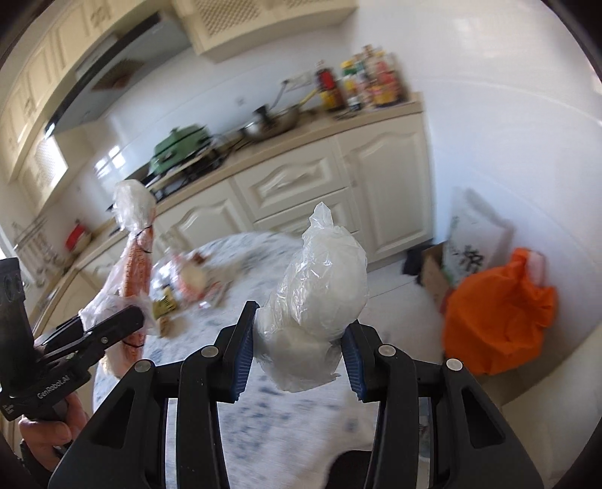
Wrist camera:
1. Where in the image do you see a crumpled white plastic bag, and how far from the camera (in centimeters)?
(320,285), 7.8 cm
